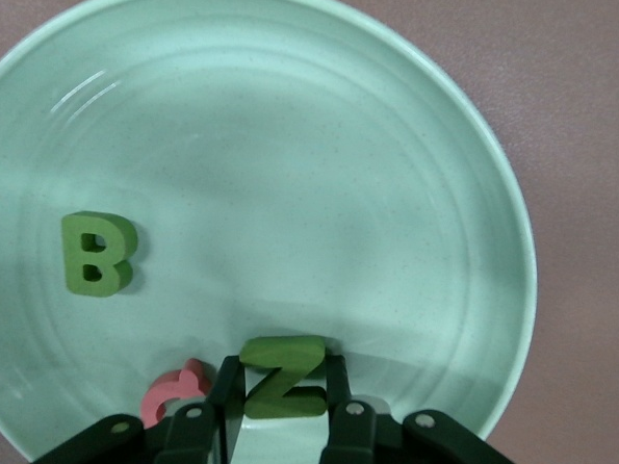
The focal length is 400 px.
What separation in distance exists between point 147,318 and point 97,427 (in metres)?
0.054

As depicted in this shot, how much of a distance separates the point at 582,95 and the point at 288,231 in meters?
0.108

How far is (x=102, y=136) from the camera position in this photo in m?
0.140

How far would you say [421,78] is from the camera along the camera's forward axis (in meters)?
0.113

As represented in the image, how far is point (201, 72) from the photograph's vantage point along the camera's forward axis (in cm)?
13.1

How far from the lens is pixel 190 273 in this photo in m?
0.153

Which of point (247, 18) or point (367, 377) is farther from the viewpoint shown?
point (367, 377)

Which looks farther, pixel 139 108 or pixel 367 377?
pixel 367 377

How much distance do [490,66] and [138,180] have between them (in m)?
0.127

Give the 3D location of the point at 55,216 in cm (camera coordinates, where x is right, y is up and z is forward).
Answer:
(-9.4, 0.6, 14.8)

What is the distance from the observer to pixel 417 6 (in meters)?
0.128

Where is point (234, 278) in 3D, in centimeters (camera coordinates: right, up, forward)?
(-2.8, -1.8, 15.2)

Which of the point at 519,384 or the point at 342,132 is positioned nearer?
the point at 342,132

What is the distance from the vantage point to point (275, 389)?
0.489 feet

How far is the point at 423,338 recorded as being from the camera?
0.151 meters

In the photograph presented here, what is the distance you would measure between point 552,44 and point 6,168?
0.608 feet

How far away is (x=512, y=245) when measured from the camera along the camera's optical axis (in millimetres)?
123
